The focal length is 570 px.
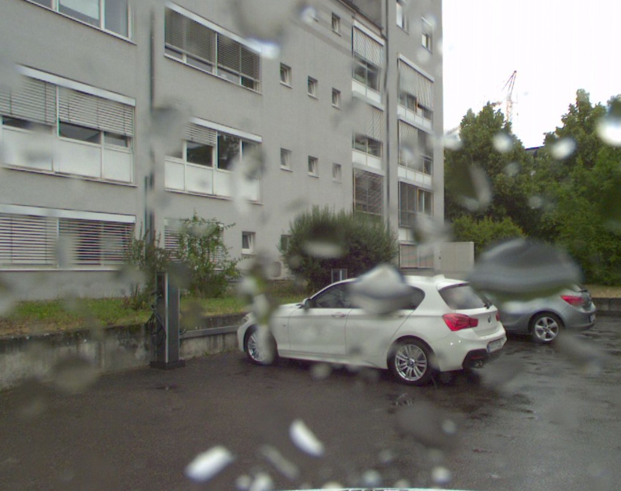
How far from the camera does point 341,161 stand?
24090 mm

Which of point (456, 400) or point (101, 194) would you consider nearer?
point (456, 400)

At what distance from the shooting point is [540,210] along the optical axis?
4119 centimetres

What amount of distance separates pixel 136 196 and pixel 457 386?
1111 cm

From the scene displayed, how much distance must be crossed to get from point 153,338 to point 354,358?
3.24 meters

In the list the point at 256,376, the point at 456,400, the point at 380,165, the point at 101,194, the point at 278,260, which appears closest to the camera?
the point at 456,400

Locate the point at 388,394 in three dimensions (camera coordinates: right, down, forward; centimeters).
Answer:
(109, 201, 761)

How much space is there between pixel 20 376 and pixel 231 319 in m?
3.85

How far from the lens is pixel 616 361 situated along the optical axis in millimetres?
8870

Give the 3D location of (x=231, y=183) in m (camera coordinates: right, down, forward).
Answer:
(-2.46, -1.98, 18.96)

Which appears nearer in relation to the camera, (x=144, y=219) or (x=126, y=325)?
(x=126, y=325)

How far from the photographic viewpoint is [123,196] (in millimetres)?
15385

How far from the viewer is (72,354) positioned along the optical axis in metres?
8.00

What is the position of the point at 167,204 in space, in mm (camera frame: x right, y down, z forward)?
(-3923, -1126, 16546)

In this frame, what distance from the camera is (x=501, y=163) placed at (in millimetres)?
39232

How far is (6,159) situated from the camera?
43.1ft

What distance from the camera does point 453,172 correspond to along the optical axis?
1616 inches

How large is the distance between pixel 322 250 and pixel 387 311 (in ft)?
25.3

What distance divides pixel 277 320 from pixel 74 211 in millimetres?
7675

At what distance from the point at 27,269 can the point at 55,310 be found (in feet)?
10.6

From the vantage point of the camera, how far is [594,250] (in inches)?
892

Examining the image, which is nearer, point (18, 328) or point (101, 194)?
point (18, 328)

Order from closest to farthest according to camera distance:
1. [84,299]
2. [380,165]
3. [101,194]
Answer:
[84,299] < [101,194] < [380,165]
